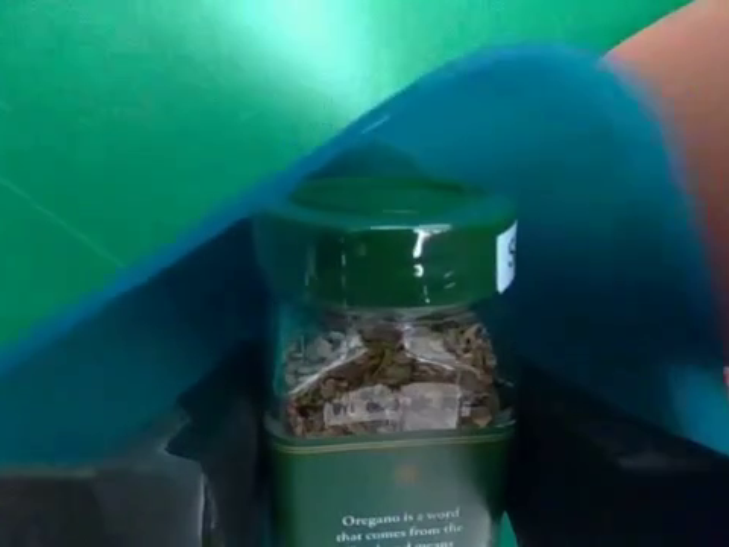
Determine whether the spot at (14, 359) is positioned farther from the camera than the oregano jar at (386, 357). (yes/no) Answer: Yes.
